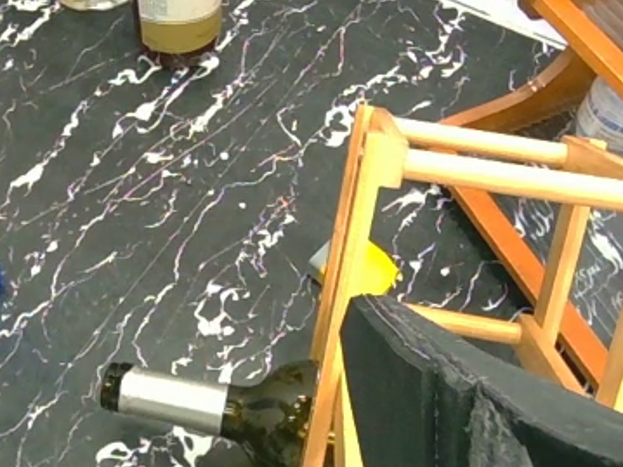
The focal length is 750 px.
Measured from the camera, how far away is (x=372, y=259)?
54.0 cm

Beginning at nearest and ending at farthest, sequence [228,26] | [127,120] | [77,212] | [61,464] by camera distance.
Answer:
[61,464], [77,212], [127,120], [228,26]

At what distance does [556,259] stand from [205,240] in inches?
9.48

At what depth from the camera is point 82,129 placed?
59.6 cm

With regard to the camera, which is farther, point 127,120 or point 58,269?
point 127,120

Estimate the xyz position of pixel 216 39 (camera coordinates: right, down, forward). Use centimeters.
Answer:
(-8.3, -16.7, 64.1)

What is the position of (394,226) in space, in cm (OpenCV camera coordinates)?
(5.9, -0.6, 58.3)

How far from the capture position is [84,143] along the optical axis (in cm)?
59.0

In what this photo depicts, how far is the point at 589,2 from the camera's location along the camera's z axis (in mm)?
498

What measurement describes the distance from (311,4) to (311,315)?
310 mm

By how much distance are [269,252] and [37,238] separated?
0.175m

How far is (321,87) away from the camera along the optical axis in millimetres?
646

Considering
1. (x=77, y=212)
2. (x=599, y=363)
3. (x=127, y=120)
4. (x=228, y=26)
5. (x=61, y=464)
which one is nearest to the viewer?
(x=61, y=464)

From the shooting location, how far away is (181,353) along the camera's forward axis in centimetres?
51.1

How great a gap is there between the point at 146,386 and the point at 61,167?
24.5 centimetres

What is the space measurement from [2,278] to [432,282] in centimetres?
30.8

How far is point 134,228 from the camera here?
0.556 m

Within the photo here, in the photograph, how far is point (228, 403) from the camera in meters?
0.402

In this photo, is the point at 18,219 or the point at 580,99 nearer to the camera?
the point at 18,219

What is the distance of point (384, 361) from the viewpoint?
0.128 metres

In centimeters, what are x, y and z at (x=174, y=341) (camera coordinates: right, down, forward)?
(-9.6, 7.4, 51.5)

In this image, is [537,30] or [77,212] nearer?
[77,212]

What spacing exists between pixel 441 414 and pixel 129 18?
63.0 centimetres
